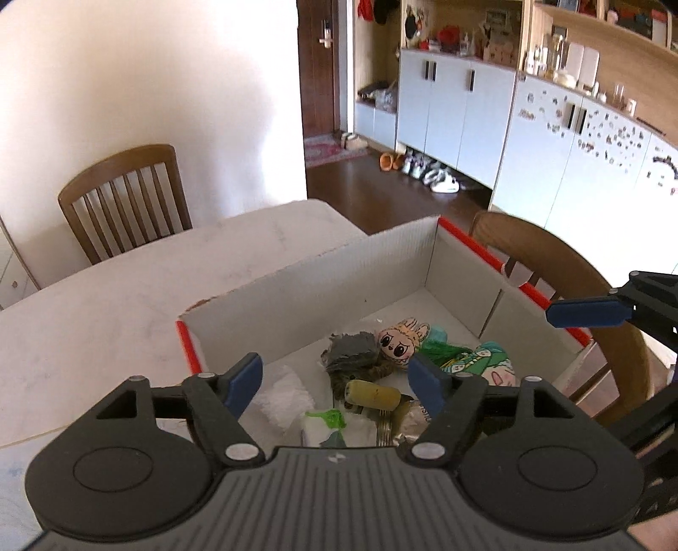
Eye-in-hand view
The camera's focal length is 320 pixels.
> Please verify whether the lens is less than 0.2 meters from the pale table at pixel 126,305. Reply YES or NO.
NO.
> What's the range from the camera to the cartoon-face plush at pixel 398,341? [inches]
Approx. 11.9 inches.
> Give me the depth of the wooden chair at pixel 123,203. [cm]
Approx. 92.4 centimeters.
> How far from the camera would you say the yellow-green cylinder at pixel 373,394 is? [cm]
Approx. 25.4 centimeters.
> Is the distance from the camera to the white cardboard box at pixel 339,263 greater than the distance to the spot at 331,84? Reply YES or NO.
NO.
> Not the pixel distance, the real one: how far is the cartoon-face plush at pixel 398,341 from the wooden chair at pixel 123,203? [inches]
Approx. 42.5 inches.
